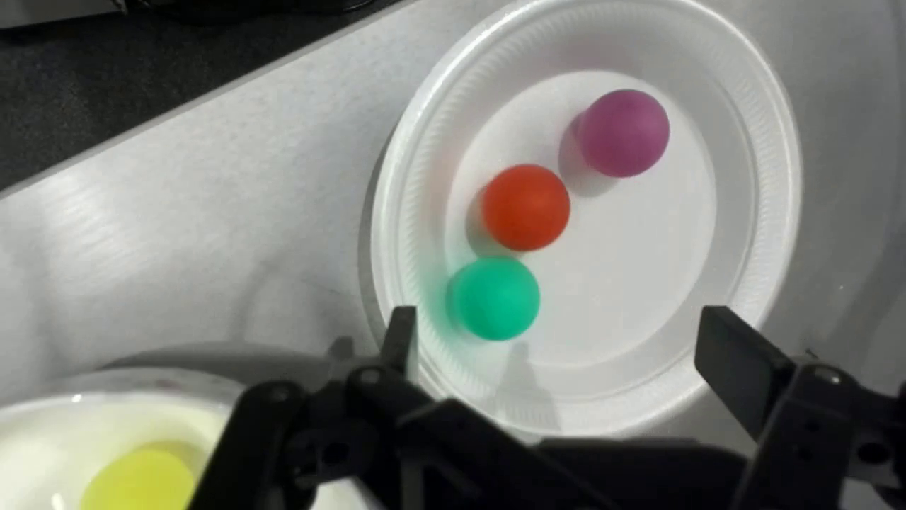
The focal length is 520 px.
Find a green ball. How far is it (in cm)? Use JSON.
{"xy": [496, 298], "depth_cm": 22.5}
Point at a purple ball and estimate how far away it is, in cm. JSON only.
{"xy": [625, 133], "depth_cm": 22.2}
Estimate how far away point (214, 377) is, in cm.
19.1
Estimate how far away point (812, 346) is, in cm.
33.6
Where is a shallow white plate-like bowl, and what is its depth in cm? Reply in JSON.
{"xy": [770, 177], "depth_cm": 26.1}
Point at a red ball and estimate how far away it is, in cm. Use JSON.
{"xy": [526, 207], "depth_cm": 22.3}
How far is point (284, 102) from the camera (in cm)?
21.9
